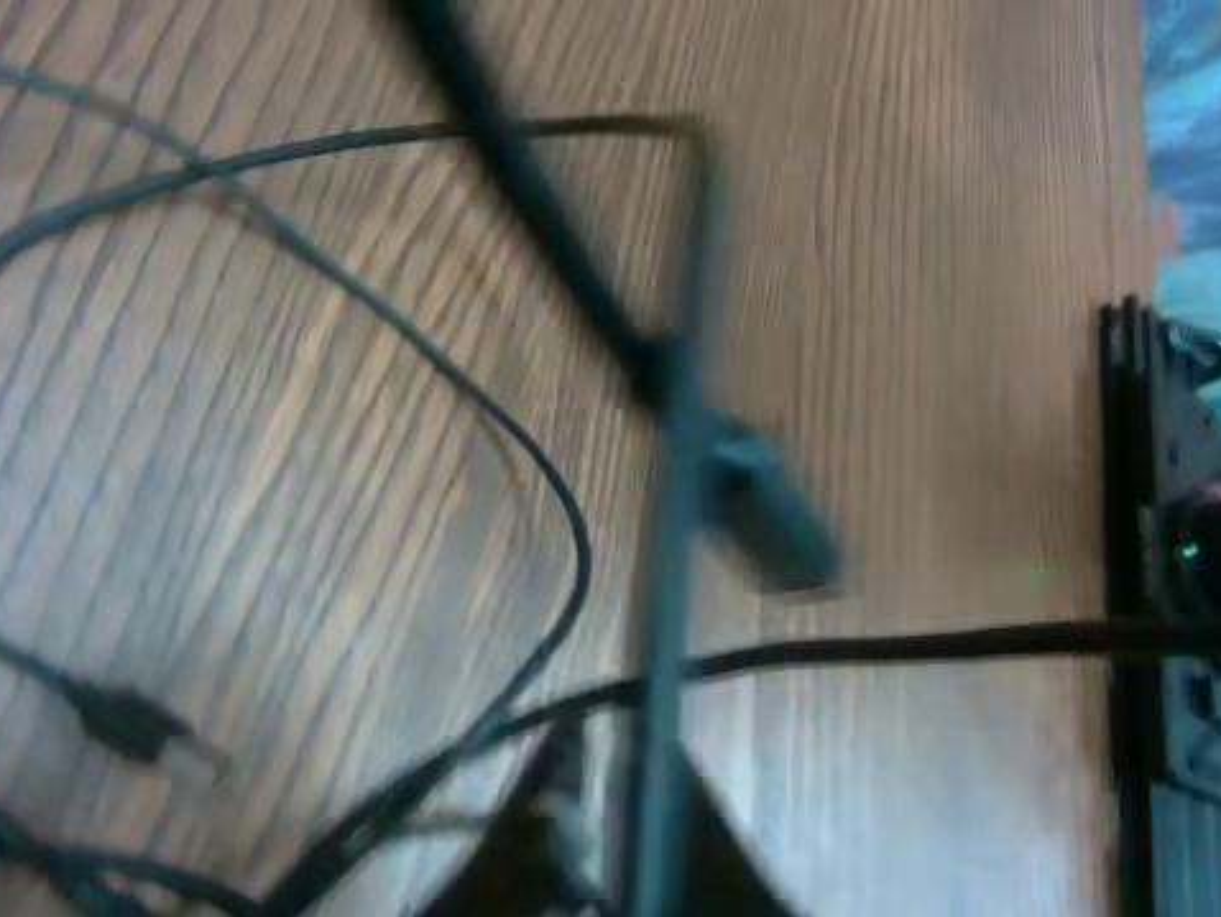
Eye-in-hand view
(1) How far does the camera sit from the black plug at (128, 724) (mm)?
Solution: 184 millimeters or so.
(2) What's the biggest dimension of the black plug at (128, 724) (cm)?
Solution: It's 3.7 centimeters long.
